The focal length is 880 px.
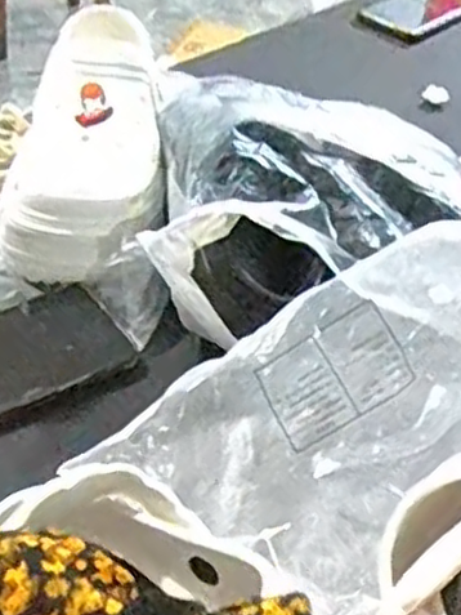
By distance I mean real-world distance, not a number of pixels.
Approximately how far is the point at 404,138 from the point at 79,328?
276 mm

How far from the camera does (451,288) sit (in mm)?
514

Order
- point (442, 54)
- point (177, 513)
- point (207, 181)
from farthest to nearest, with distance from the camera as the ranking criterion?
point (442, 54) > point (207, 181) > point (177, 513)

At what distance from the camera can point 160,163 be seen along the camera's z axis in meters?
0.61

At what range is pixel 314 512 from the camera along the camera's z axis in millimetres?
473

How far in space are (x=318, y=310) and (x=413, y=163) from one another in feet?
0.57

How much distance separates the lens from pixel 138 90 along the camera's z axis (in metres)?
0.62

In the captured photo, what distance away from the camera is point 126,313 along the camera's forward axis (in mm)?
582

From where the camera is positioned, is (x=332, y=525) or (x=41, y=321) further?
(x=41, y=321)

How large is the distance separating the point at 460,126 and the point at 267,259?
40.3 centimetres

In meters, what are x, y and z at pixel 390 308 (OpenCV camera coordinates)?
(0.090, 0.002, 0.503)

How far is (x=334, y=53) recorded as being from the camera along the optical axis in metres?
0.92

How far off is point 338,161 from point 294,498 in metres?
0.23

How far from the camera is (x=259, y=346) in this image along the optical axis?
49.0 centimetres

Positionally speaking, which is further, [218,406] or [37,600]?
[218,406]

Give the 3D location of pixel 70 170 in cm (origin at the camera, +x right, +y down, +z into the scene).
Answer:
(-10.2, -8.5, 57.6)

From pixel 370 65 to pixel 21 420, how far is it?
559mm

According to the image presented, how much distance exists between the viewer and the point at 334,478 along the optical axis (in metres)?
0.48

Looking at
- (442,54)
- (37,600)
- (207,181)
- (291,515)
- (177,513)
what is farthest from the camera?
(442,54)

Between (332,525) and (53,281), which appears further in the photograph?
(53,281)

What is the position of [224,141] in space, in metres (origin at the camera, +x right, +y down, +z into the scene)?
(-0.004, -0.101, 0.566)

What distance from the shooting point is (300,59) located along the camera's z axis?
912mm

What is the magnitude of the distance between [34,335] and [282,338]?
0.17m
